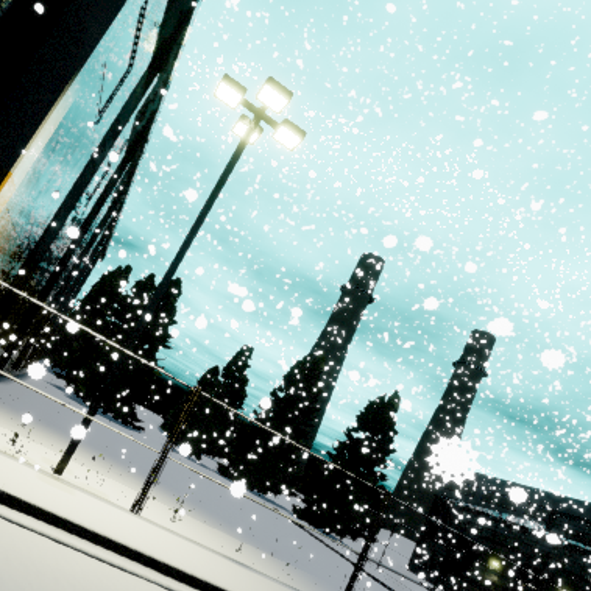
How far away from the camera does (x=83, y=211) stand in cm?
2644

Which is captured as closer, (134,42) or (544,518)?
(134,42)

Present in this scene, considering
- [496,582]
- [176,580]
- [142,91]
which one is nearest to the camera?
[176,580]

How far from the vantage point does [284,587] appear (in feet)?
35.6

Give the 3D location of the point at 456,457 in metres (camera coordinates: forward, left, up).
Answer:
(1.41, -0.42, -0.45)

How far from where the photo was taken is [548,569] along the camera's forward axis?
129 feet

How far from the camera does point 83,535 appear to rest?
23.8 ft

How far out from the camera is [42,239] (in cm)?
1863

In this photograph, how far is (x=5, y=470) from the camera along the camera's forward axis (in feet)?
26.0

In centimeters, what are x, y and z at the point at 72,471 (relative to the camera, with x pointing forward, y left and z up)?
(1070, 523, -411)

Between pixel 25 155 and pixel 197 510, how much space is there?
12051mm

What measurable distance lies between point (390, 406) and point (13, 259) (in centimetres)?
3295

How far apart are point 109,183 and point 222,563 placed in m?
25.5

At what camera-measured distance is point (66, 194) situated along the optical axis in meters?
19.1

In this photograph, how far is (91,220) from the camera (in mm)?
29018

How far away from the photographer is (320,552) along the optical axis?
23185 millimetres

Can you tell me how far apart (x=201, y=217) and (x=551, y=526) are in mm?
45636

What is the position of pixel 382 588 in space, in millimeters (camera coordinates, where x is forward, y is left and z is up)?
(22274, -3787, -13221)

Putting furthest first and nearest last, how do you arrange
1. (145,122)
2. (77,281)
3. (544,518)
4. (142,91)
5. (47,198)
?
(544,518) > (77,281) > (145,122) > (142,91) > (47,198)

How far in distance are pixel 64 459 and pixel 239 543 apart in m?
5.89

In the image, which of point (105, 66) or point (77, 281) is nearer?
point (105, 66)

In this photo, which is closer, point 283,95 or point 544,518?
point 283,95

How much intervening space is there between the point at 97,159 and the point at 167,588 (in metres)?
17.4
